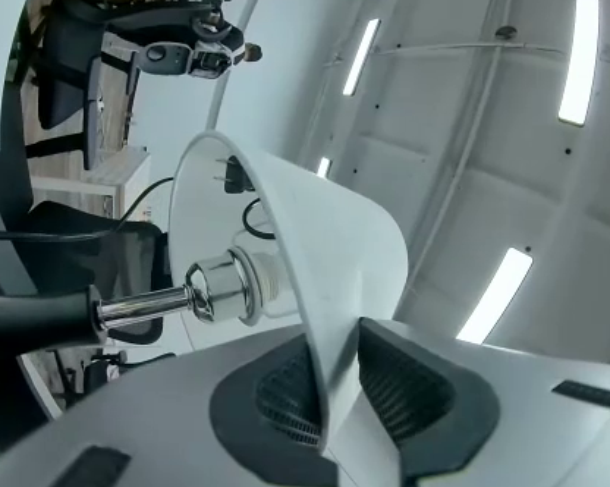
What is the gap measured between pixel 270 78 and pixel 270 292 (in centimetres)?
401.6

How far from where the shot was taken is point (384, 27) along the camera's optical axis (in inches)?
86.22

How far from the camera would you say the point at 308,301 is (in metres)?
0.087

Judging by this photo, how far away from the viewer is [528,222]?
4.898ft

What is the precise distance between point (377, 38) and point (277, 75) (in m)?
1.712

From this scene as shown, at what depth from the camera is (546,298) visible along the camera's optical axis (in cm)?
140.3

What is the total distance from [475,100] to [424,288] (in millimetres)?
2362

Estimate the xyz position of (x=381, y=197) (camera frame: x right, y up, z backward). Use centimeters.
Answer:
(106.9, 63.7, -291.5)

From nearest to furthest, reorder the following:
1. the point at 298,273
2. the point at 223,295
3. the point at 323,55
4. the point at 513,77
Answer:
the point at 298,273 → the point at 223,295 → the point at 513,77 → the point at 323,55

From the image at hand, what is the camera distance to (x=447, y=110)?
195.3 cm

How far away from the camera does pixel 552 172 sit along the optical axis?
122.2cm

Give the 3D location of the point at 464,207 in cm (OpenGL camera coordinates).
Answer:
(175.7, 36.1, -204.6)

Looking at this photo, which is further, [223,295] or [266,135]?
[266,135]

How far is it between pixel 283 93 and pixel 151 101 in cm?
209.5

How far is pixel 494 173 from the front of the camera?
1707 mm

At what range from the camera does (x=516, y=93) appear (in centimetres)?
131.5

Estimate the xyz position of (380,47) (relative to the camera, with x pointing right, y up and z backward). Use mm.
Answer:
(1011, 2885, -2376)

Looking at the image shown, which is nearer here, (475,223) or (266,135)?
(475,223)

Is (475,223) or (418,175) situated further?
(418,175)

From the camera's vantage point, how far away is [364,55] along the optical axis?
2178 mm

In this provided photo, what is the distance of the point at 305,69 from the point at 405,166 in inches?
98.47

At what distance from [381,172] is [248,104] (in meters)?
2.416

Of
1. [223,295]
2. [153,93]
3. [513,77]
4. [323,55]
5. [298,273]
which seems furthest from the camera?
[323,55]
